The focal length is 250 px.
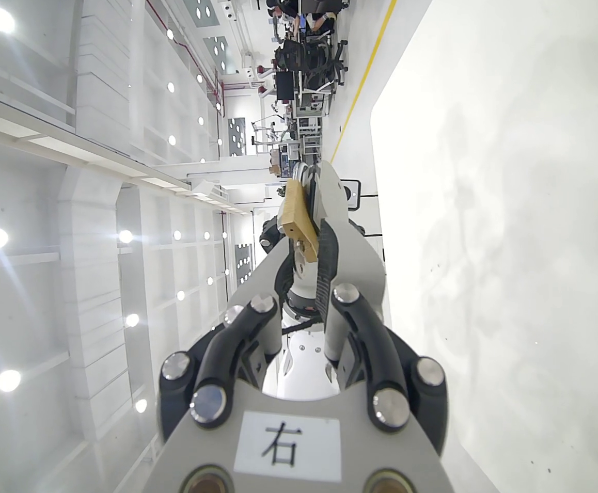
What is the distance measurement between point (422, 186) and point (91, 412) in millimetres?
4126

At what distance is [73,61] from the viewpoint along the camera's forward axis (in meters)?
2.643

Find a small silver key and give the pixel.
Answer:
(300, 256)

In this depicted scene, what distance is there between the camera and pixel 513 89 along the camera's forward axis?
0.195 meters

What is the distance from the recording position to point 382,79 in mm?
2249

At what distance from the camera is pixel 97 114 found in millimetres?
2883

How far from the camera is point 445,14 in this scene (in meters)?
0.256

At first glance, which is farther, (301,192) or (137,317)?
(137,317)

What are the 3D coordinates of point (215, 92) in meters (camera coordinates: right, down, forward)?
(-2.065, -3.887, 5.829)

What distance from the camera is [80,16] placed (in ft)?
8.652

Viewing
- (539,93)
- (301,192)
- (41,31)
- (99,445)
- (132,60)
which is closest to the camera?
(301,192)

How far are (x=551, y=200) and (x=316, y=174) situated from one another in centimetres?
18.2

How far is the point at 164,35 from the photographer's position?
4.125 m

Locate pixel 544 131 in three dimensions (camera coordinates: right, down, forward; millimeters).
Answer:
(188, -87, 176)

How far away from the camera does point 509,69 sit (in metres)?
0.194

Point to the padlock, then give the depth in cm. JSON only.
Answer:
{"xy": [295, 218], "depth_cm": 13.7}

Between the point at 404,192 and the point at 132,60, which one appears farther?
the point at 132,60

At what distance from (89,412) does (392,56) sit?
4.946 m

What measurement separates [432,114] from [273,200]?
234.59 inches
